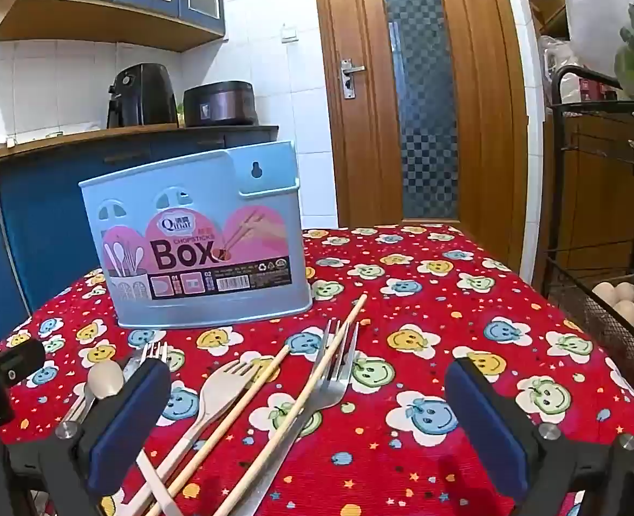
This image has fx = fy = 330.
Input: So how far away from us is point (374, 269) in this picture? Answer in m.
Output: 0.354
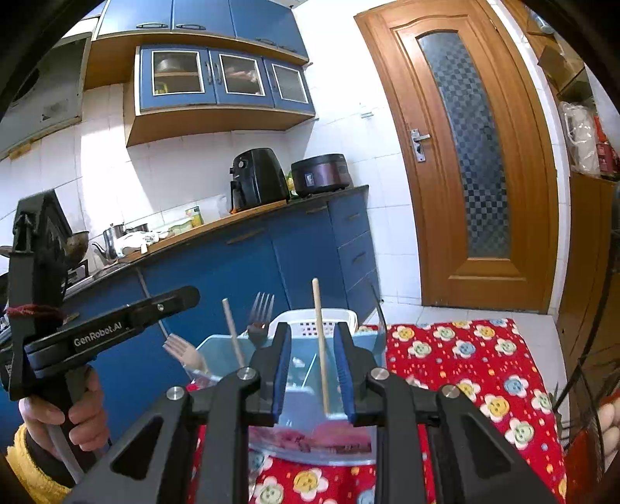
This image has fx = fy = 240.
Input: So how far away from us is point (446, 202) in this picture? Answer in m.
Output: 1.076
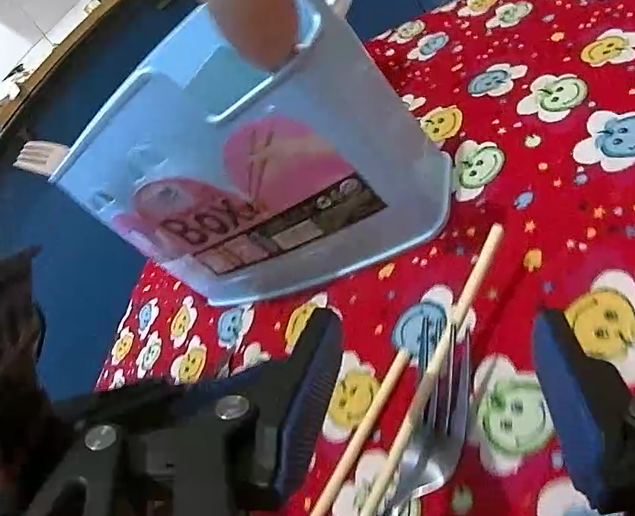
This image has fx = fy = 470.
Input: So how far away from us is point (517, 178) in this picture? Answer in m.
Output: 0.196
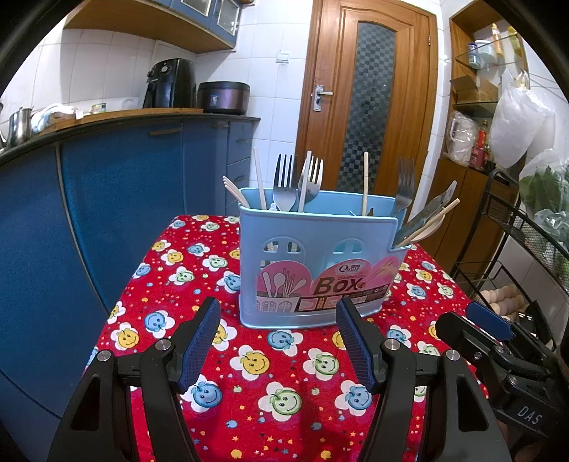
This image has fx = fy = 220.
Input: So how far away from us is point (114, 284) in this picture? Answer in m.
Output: 0.489
